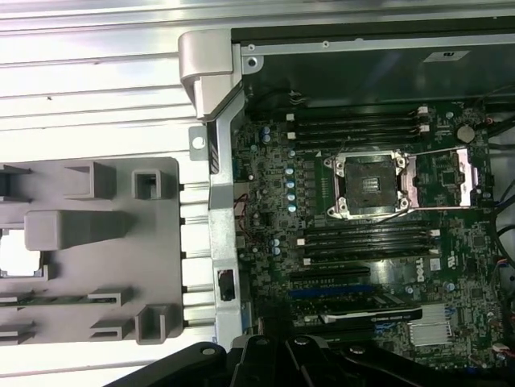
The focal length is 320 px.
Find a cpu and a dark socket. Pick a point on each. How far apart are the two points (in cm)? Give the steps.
Cpu: pixel (12, 254), depth ≈ 34.8 cm
Dark socket: pixel (370, 185), depth ≈ 35.7 cm
Offset in the image plane ≈ 40.4 cm
Depth offset = 35.7 - 34.8 = 0.9 cm
Distance = √(offset in the image plane² + depth offset²) = √(40.4² + 0.9²) = 40.4 cm
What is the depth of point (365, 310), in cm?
28.7
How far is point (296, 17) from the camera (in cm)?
38.9
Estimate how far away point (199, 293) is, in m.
0.371
